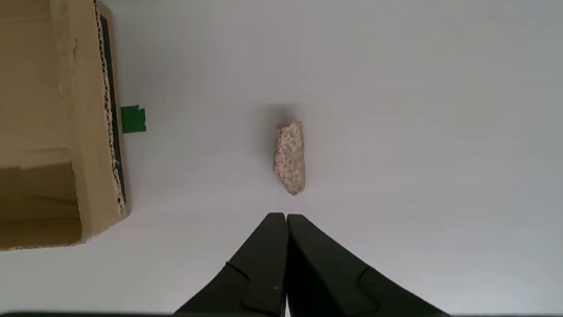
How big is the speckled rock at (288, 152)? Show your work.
Actual size ~ 6.5 cm
Endpoints: (286, 123), (291, 193)
Size in the image = sqrt((291 - 286)**2 + (193 - 123)**2) = 70 px
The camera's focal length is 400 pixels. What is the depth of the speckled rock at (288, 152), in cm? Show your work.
Depth = focal length * actual size / size in the image = 400 * 6.5 / 70 = 37.1 cm
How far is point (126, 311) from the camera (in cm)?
39.4
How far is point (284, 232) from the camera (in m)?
0.090
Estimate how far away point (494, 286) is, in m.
0.389
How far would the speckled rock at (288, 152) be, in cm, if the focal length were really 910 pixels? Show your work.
Depth = focal length * actual size / size in the image = 910 * 6.5 / 70 = 84.5 cm
